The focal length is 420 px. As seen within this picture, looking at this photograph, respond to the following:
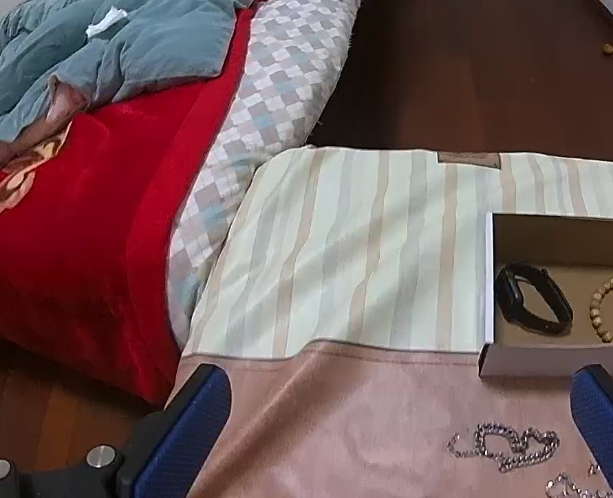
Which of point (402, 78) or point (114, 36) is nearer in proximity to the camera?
point (114, 36)

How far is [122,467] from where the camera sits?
7.4 centimetres

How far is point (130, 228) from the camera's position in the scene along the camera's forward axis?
44.7cm

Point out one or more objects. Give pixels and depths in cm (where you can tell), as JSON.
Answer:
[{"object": "white cardboard box", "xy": [588, 360]}, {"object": "bed", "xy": [72, 164], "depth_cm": 56.8}, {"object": "thick silver chain", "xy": [506, 446]}, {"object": "sparkly bracelet", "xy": [585, 497]}, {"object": "black watch", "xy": [534, 299], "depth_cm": 33.9}]

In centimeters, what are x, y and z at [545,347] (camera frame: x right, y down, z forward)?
(16.1, 7.0, 25.0)

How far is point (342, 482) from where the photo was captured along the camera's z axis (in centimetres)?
29.6

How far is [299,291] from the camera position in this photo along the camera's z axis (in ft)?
1.327

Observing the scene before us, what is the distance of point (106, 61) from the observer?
0.662m

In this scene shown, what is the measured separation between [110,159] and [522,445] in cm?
58.5

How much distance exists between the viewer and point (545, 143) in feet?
3.477

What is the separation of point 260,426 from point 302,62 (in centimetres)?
58.4

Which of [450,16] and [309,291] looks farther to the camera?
[450,16]

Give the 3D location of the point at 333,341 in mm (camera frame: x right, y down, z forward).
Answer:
(21, 77, 347)

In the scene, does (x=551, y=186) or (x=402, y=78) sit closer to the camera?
(x=551, y=186)

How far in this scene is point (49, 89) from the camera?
2.123 feet

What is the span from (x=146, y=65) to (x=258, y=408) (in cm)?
58.0

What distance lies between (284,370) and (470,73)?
1360mm

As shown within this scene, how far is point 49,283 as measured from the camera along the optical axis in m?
0.493
